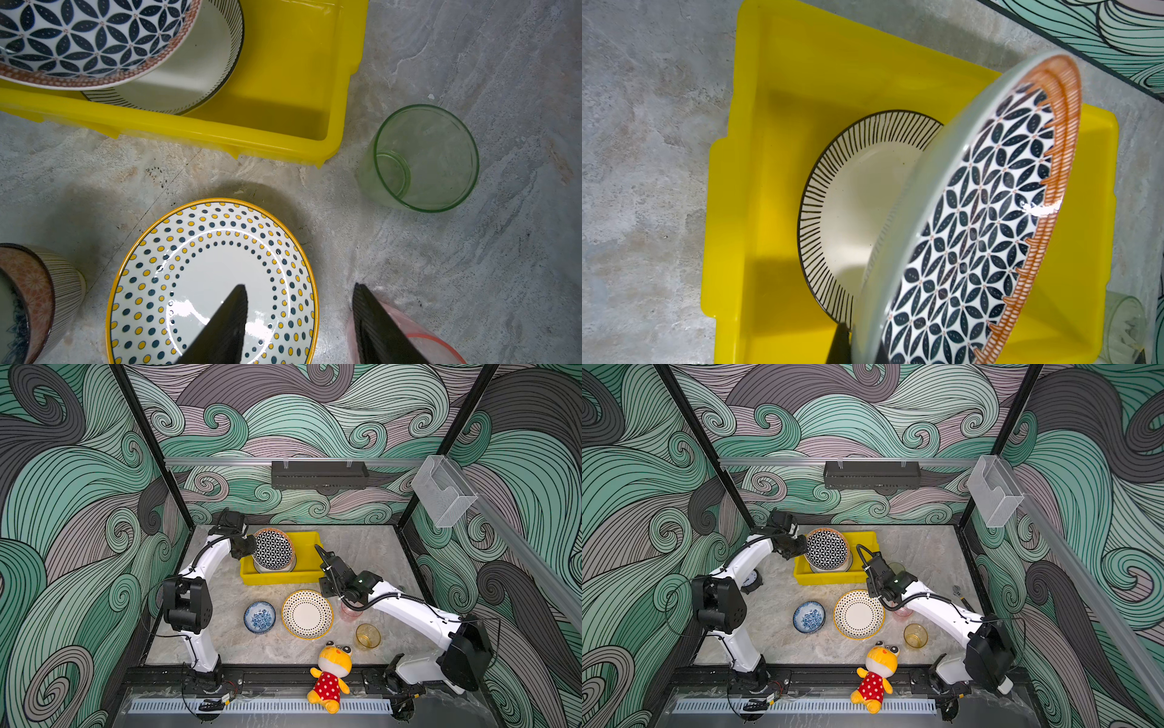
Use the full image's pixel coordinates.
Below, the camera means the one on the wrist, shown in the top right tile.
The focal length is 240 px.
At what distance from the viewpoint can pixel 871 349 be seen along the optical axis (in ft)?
0.214

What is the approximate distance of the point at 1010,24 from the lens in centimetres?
35.6

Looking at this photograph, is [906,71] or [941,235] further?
[906,71]

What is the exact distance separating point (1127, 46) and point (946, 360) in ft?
1.852

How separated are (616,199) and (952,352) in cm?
28.0

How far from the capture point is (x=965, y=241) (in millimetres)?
166

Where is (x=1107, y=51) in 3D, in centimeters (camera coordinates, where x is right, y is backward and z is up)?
(39.7, -45.7, 20.6)

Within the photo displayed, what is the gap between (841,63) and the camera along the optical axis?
17.4cm

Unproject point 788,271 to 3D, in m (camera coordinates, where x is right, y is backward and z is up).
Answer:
(-0.081, -0.215, -0.079)

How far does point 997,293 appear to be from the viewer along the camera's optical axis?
0.199m

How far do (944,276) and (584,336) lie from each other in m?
0.272

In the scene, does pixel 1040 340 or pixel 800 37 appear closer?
pixel 800 37

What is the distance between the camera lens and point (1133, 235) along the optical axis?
49.2cm

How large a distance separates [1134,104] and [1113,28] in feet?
0.529

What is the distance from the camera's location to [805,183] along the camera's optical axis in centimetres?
22.4

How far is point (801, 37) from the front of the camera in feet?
0.486

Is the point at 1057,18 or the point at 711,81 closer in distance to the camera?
the point at 711,81
